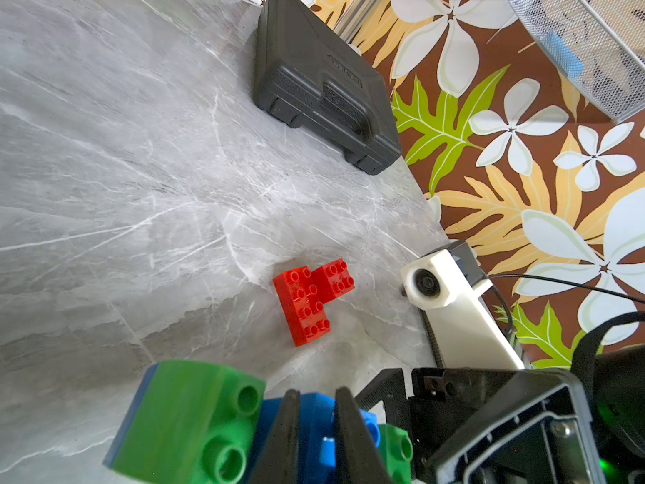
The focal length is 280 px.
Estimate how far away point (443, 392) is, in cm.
19.6
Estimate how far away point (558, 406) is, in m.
0.124
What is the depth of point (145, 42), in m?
0.285
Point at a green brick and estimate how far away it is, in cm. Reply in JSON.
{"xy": [182, 447], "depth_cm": 8.2}
